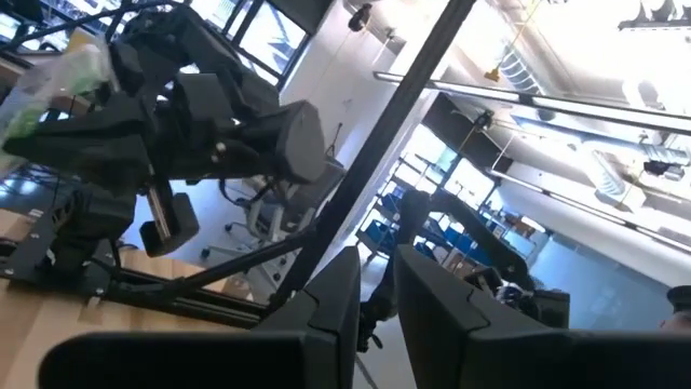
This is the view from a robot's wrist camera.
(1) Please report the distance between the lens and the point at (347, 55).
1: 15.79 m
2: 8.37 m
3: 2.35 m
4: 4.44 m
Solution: 4
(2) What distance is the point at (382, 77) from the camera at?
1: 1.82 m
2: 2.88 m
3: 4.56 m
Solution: 3
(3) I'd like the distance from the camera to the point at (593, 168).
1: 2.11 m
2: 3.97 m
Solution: 2
